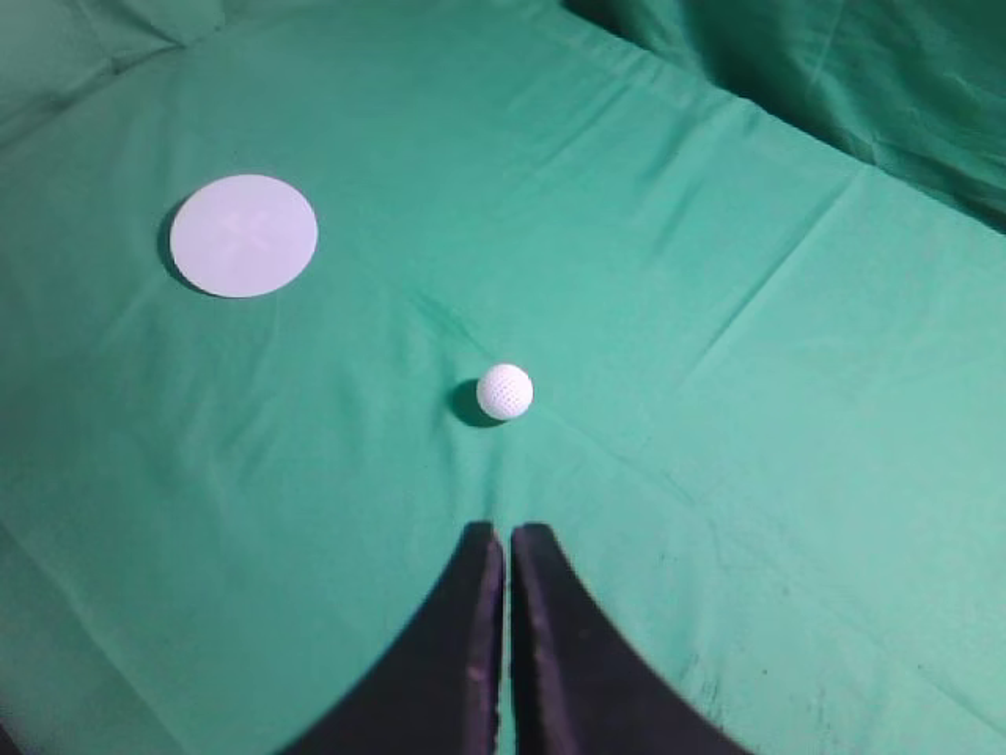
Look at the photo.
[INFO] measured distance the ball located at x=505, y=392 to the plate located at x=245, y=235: 28.2 centimetres.
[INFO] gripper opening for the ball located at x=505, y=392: 4.2 centimetres.
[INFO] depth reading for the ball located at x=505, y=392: 54.3 centimetres.
